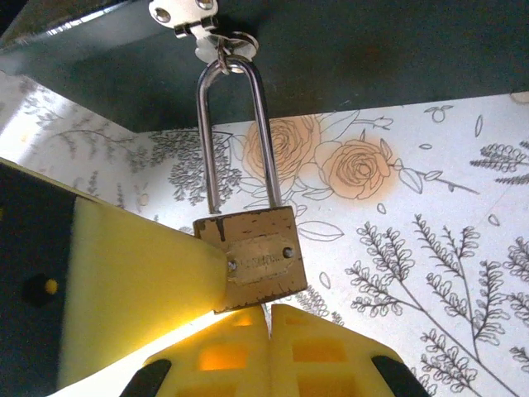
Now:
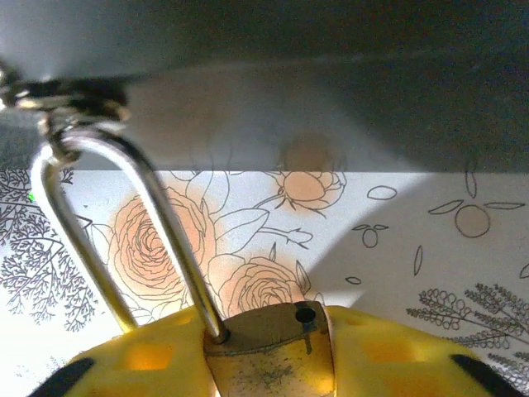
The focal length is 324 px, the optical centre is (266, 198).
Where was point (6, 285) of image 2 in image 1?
[173, 182]
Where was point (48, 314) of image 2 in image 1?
[200, 197]
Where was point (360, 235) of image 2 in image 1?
[431, 114]
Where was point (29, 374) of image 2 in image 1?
hidden
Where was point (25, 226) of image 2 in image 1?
[187, 144]
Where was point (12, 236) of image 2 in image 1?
[179, 151]
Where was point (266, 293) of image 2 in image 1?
[357, 163]
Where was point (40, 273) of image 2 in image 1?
[196, 172]
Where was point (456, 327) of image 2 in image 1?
[514, 169]
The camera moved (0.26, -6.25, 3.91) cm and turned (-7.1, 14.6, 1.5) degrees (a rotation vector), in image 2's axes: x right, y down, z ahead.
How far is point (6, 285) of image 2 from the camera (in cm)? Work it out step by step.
Same point in image 1: (173, 182)
Lens distortion: small
With the camera's turn undone = (173, 182) rotated by (7.1, -14.6, -1.5) degrees = (71, 141)
Shift in y = 141 - 285 = -144 px
Pixels from centre = 141 - 198 = -57 px
Depth = (focal length × move down - pixels from centre × move ahead) / shift = (324 × (-6.25) - (-57) × 3.91) / (-144) = (-2025 - (-222.87)) / (-144) = -1802.13 / (-144) = 12.5 cm
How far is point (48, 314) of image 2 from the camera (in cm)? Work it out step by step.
Same point in image 1: (200, 197)
Lens distortion: small
With the camera's turn undone = (200, 197) rotated by (7.1, -14.6, -1.5) degrees = (106, 158)
Shift in y = 158 - 314 = -156 px
Pixels from centre = 158 - 198 = -40 px
Depth = (focal length × move down - pixels from centre × move ahead) / shift = (324 × (-6.25) - (-40) × 3.91) / (-156) = (-2025 - (-156.4)) / (-156) = -1868.6 / (-156) = 12.0 cm
